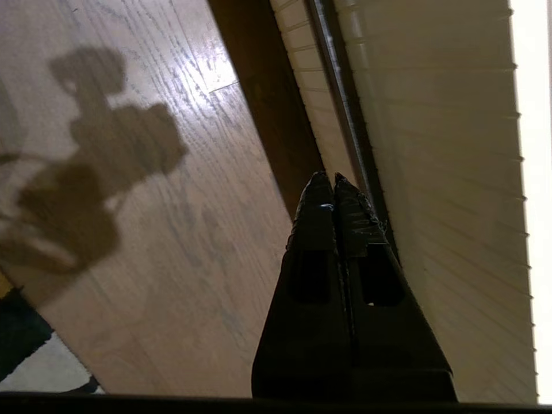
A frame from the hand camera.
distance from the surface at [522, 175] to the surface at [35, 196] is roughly 22.0 inches
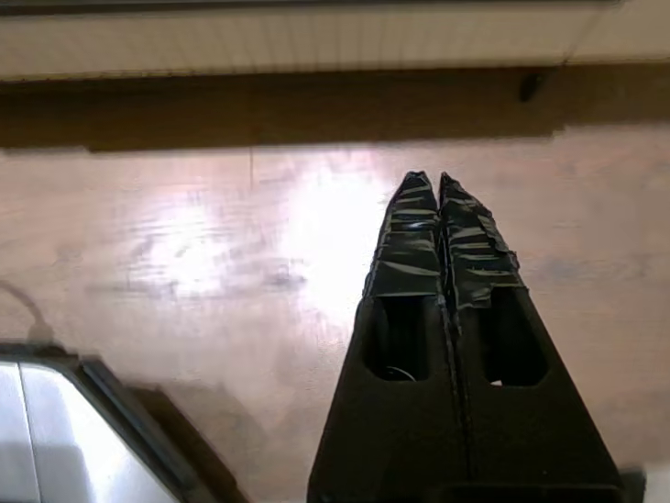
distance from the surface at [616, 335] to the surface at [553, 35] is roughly 14.0 inches
